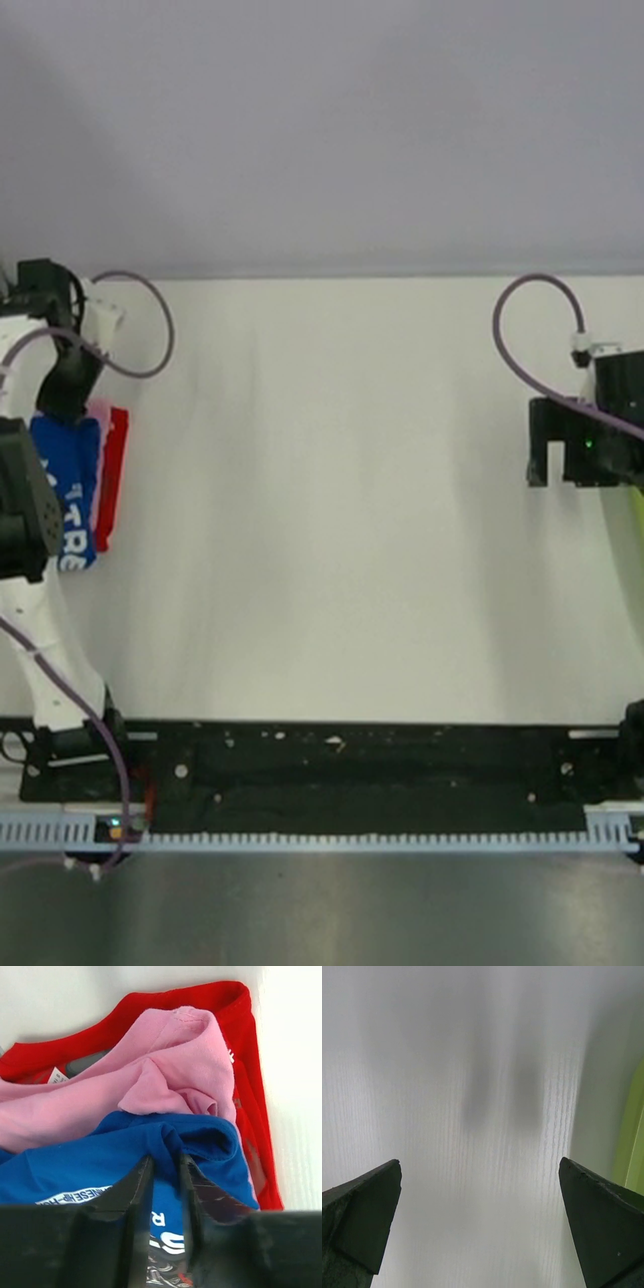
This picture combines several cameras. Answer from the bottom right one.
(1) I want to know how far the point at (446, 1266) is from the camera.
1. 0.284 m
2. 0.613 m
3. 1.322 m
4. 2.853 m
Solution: 1
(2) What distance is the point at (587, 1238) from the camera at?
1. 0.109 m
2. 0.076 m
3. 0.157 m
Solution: 1
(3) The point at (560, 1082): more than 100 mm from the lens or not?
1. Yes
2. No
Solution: 1
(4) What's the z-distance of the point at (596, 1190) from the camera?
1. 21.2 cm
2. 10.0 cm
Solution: 2
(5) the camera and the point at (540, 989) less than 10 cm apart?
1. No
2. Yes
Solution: 1
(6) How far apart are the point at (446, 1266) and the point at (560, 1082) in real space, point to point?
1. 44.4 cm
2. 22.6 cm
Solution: 2
